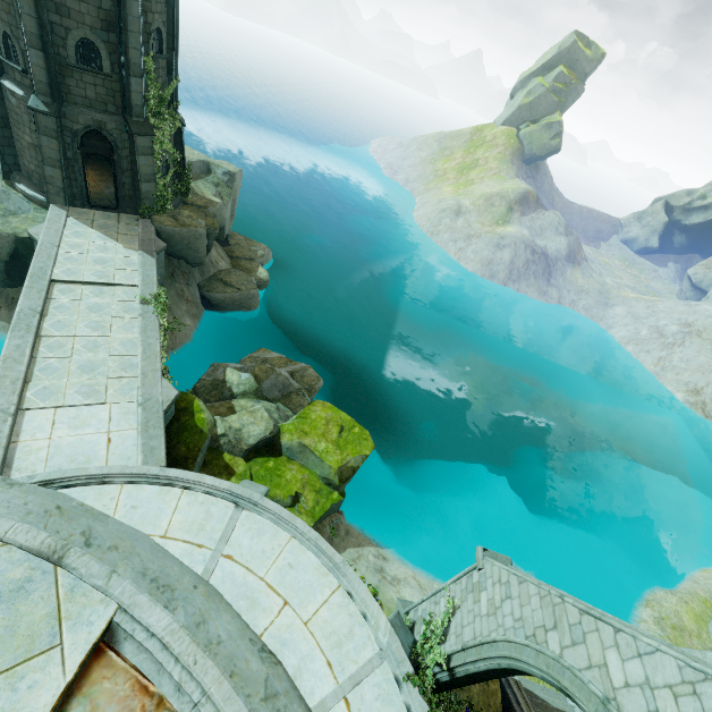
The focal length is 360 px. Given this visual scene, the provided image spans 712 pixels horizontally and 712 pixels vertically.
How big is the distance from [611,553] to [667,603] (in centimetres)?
277

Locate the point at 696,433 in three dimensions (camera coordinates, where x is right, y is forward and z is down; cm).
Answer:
(3212, 3429, 731)

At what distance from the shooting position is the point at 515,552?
17956 millimetres

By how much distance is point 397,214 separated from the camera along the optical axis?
55866 millimetres

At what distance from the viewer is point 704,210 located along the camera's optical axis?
5697cm

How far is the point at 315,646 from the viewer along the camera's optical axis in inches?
327

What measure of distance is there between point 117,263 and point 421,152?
61.2m

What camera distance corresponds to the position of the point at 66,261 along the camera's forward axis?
1455cm

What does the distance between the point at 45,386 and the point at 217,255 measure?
1552 centimetres

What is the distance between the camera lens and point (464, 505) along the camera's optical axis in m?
19.2

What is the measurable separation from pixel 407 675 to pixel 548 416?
30617 millimetres

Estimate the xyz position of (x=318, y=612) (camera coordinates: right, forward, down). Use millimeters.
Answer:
(-929, 8805, 6255)

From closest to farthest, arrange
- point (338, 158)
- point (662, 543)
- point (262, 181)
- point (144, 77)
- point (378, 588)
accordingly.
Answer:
point (378, 588)
point (144, 77)
point (662, 543)
point (262, 181)
point (338, 158)

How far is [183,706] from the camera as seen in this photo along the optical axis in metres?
1.60

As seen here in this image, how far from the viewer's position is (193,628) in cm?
173

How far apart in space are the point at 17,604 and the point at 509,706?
15130mm

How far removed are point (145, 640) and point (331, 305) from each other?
128 feet

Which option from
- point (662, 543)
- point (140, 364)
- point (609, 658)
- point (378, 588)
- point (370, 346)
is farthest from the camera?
point (370, 346)

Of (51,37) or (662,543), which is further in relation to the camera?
(662,543)

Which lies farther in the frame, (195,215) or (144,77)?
(195,215)

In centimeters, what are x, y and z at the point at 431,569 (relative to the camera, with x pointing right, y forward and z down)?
(331, 1591, 939)

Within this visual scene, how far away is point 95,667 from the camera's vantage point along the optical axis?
159cm

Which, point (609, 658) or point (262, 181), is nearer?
point (609, 658)
